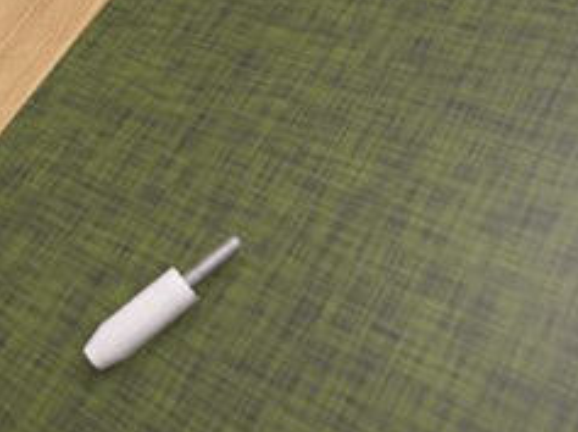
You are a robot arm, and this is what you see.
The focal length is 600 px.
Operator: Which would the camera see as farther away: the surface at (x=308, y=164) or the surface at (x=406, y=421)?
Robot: the surface at (x=308, y=164)
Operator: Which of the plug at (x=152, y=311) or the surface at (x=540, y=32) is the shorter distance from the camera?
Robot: the plug at (x=152, y=311)
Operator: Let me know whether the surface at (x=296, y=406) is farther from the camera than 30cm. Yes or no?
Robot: no
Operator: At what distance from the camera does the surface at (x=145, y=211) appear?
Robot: 17.4cm
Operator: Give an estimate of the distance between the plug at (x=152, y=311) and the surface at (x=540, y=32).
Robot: 13.4cm
